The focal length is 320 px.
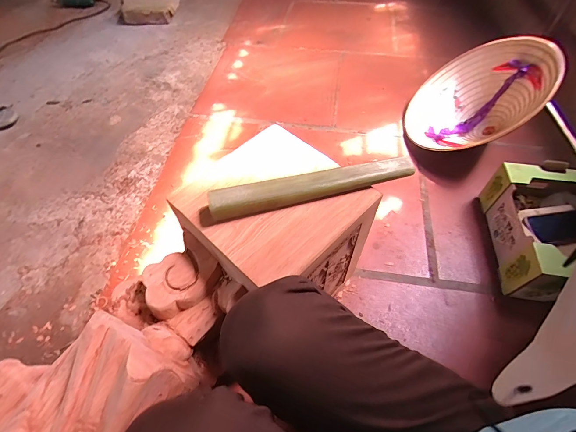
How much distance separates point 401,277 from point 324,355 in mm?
541

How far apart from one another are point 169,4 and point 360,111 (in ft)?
4.135

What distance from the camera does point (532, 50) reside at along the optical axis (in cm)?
104.6

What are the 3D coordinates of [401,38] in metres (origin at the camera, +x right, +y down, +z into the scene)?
(0.617, -0.968, 1.718)

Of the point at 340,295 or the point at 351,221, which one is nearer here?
the point at 351,221

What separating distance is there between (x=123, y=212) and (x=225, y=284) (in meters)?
0.553

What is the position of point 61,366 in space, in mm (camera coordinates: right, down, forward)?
(-322, 214, 448)

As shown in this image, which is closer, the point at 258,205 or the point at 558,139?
the point at 258,205

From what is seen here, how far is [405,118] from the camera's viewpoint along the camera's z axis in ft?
3.783

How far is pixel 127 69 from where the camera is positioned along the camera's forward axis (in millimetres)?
1428

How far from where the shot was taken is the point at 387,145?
3.626 ft

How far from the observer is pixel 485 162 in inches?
47.41

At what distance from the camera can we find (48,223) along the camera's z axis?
87.8 cm

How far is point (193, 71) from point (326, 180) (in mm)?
1214

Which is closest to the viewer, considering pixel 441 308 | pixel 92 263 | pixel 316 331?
pixel 316 331

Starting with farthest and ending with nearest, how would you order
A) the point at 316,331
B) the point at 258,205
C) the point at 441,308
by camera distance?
the point at 441,308 > the point at 258,205 > the point at 316,331

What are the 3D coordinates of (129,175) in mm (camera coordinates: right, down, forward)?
(-500, -126, 994)

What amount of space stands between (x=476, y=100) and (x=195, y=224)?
119.1 cm

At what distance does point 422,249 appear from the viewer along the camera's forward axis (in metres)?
0.827

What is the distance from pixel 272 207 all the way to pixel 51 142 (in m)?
1.021

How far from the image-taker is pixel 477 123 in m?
1.159

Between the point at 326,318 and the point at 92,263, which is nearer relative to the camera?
the point at 326,318

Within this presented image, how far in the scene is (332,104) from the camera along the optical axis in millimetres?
1254
